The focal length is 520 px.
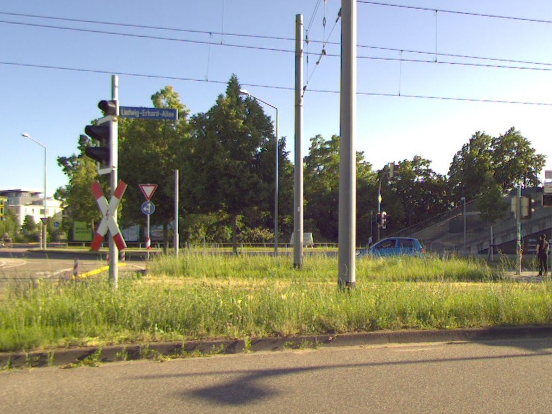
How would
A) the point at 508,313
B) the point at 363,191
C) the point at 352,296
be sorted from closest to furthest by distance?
the point at 508,313, the point at 352,296, the point at 363,191

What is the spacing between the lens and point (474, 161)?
237 feet

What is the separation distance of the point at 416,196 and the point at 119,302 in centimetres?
7144

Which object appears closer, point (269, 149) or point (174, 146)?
point (269, 149)

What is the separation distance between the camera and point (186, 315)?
663 centimetres

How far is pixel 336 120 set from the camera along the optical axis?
9639 millimetres

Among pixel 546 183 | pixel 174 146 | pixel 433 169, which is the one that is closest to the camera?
pixel 546 183

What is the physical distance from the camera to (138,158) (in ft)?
140

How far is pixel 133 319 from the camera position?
251 inches

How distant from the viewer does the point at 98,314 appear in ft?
21.6

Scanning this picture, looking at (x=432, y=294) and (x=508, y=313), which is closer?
(x=508, y=313)

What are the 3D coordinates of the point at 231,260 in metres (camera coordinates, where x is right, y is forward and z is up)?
(-1.47, 17.98, -1.75)

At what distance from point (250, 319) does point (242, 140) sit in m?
30.6

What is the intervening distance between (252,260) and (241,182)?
18754 mm

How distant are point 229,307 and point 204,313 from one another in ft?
1.66

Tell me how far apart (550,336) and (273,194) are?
27.7 m

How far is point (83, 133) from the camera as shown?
6525cm

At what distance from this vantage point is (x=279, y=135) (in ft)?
121

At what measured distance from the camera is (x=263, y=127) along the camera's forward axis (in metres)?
40.4

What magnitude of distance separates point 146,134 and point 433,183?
4755cm

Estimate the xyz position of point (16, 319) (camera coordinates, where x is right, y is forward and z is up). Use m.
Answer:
(-2.81, 5.93, -1.19)

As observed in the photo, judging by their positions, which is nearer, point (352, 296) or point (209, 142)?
point (352, 296)

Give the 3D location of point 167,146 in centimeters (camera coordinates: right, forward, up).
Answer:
(-855, 4311, 462)
